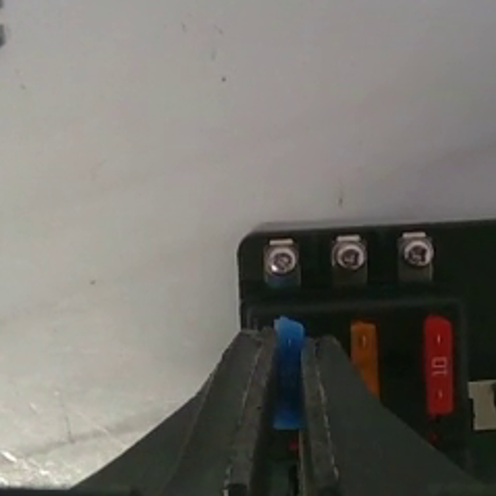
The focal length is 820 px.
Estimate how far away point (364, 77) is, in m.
0.187
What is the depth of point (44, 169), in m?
0.185
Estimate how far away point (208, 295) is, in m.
0.190
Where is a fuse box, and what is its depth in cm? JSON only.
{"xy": [482, 295], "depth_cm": 18.9}
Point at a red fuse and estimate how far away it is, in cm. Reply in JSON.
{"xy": [441, 362], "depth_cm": 16.7}
